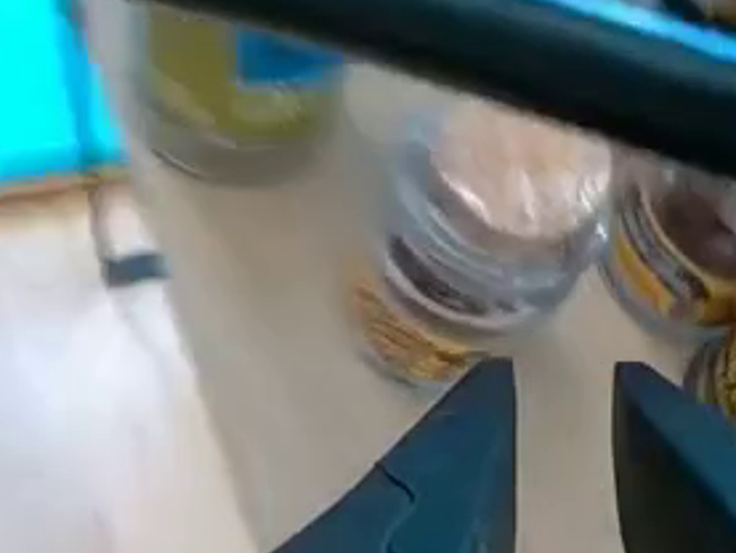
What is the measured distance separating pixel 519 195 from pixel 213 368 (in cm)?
7.1

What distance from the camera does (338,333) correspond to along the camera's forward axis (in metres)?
0.177

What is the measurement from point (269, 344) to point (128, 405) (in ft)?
0.513

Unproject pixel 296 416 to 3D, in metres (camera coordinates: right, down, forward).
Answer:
(-0.013, 0.027, 0.169)

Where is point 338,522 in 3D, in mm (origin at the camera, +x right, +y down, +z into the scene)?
(-2, 19, 67)

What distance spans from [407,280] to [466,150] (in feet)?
0.081

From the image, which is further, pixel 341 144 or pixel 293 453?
pixel 341 144

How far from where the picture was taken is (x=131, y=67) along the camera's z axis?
0.578 ft

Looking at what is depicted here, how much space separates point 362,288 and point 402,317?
16 mm

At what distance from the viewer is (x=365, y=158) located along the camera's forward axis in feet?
0.650

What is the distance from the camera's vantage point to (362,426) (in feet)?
0.558

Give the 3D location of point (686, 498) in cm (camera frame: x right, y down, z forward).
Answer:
(2.8, 2.0, 7.4)

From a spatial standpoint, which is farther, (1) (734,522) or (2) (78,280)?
(2) (78,280)

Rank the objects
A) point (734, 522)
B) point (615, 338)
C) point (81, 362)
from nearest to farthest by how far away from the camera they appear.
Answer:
point (734, 522) → point (615, 338) → point (81, 362)

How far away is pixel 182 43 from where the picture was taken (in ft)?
0.506

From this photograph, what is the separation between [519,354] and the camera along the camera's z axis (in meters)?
0.183

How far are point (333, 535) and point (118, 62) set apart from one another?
143 millimetres

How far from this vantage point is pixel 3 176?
1.085 feet

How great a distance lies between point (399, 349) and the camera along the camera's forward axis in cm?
16.6

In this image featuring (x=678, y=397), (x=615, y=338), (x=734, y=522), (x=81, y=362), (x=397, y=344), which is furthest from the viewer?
(x=81, y=362)

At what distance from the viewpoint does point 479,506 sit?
6.8cm

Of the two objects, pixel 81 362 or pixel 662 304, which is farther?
pixel 81 362

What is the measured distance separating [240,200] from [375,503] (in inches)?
4.93
